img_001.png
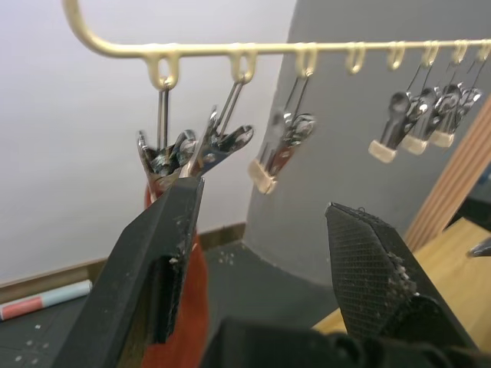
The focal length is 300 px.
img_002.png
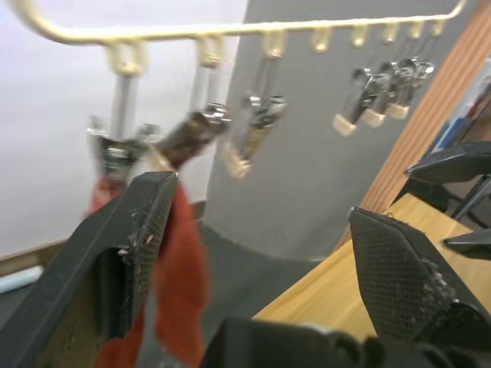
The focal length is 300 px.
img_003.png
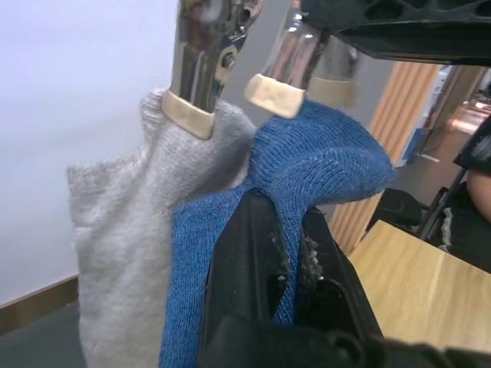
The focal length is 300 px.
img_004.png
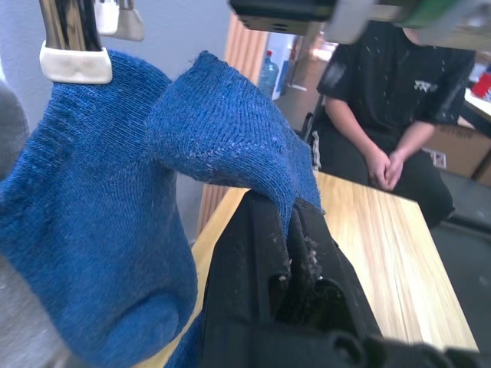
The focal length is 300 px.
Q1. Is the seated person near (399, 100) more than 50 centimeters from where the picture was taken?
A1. Yep.

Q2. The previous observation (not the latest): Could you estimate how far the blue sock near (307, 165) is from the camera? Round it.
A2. 8 centimeters.

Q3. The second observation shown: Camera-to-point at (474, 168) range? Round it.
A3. 17 centimeters.

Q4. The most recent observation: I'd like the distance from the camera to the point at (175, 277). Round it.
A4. 14 centimeters.

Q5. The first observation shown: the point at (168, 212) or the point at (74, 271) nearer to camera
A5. The point at (168, 212).

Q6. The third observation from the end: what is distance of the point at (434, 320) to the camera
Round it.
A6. 6 centimeters.

